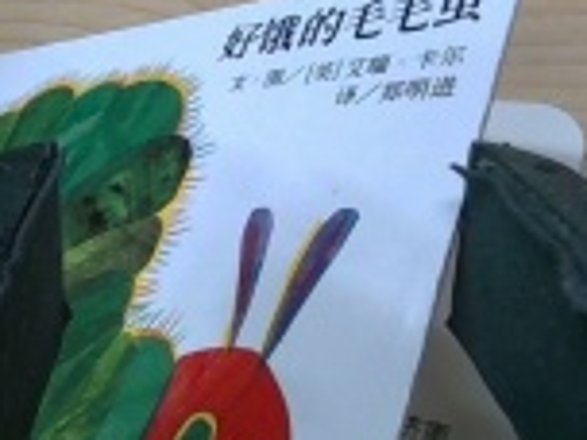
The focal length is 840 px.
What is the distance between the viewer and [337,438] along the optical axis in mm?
94

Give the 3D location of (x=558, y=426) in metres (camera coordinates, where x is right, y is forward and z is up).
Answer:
(0.024, 0.082, -0.019)

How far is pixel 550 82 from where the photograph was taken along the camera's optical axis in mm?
168

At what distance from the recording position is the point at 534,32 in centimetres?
17.5

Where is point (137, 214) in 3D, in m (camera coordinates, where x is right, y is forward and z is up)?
(-0.028, 0.149, 0.001)

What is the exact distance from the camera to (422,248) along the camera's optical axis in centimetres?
9.8

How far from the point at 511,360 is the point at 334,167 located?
3.8cm

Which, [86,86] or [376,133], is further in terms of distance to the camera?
[86,86]

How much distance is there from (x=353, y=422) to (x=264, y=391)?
0.012 metres

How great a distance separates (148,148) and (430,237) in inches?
3.07

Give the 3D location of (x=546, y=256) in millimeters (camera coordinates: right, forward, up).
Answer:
(24, 83, -3)

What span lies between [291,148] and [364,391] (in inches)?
1.78

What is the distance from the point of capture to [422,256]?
0.098 metres

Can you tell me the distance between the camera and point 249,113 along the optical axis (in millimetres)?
145

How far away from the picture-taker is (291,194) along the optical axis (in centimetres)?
11.9

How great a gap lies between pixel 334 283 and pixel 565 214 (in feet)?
0.098

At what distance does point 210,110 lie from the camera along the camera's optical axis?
0.156 meters

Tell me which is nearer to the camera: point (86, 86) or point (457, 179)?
point (457, 179)

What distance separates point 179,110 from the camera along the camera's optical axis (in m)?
0.162

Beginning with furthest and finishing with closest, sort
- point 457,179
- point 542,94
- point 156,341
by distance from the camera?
point 542,94 > point 156,341 > point 457,179

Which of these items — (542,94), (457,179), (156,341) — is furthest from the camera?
(542,94)

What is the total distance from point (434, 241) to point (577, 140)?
73 millimetres
